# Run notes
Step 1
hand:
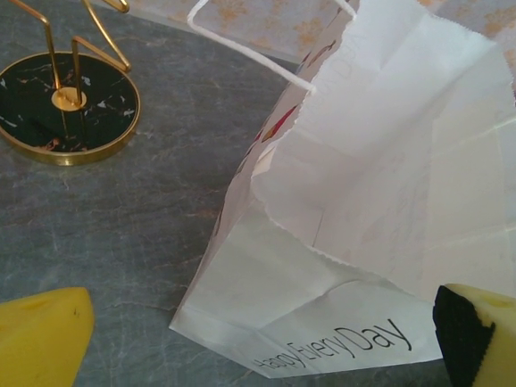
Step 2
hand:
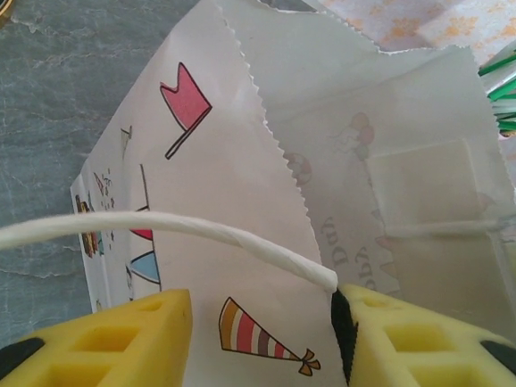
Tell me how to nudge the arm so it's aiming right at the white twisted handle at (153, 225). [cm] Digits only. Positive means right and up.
-2.8, 2.0
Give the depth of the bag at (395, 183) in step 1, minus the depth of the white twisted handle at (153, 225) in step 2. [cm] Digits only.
20.2
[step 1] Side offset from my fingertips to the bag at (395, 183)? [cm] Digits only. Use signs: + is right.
11.2
